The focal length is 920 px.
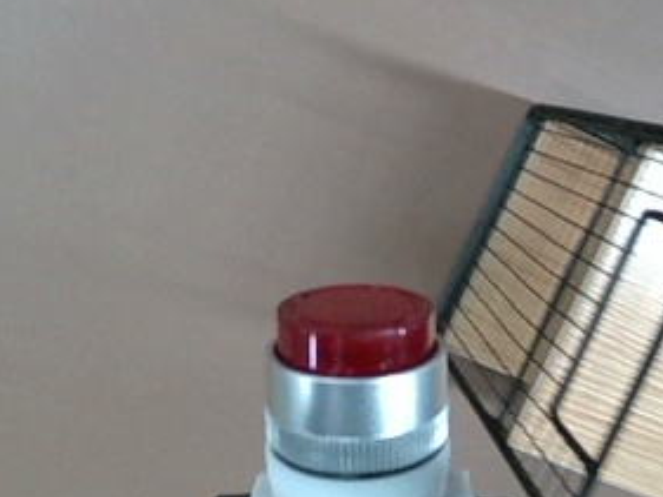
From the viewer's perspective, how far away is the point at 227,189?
1.768 ft

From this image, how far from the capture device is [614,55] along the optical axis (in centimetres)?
53.6

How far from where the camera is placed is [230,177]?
53.7cm

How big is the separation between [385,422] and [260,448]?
18.06 inches

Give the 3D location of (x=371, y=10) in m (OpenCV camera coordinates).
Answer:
(0.024, -0.137, 0.523)

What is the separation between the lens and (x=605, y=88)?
0.54 m

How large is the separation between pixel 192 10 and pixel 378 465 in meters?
0.43

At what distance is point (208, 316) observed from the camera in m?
0.55

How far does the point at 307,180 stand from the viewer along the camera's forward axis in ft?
1.77

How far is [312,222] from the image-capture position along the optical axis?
54.6cm

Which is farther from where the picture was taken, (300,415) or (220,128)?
(220,128)

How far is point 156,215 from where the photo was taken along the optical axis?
0.54 m

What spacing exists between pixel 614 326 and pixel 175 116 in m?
0.27

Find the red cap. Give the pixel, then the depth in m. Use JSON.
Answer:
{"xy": [355, 330], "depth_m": 0.128}

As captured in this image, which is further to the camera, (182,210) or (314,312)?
(182,210)

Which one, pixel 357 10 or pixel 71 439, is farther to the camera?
pixel 71 439

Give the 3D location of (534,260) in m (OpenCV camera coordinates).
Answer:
(0.103, 0.006, 0.455)

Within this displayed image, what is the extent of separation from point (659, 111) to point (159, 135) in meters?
0.30
